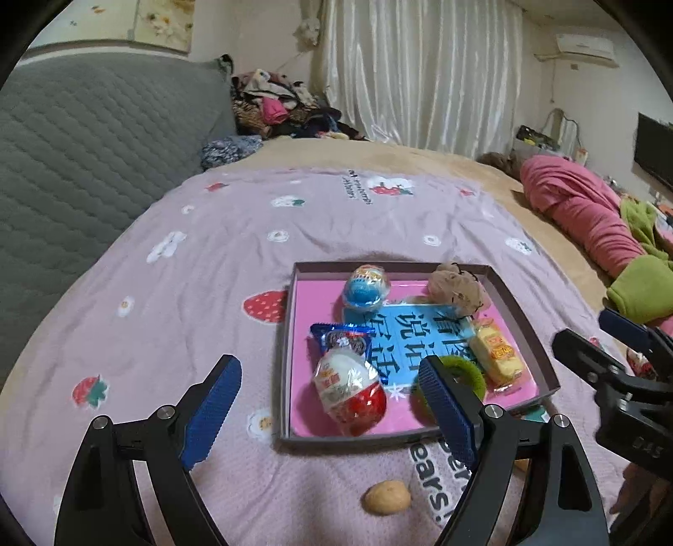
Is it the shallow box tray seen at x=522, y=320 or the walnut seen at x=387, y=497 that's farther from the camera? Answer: I think the shallow box tray.
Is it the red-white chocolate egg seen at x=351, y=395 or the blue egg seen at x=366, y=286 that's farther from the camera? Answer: I think the blue egg.
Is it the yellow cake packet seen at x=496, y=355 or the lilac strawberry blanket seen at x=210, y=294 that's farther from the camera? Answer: I think the lilac strawberry blanket.
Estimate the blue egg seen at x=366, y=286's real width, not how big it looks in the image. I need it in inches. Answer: That'd be about 2.0 in.
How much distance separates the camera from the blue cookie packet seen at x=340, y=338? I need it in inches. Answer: Roughly 10.2 in from the viewpoint.
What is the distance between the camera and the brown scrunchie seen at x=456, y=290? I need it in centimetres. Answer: It's roughly 28.9 cm from the lens.
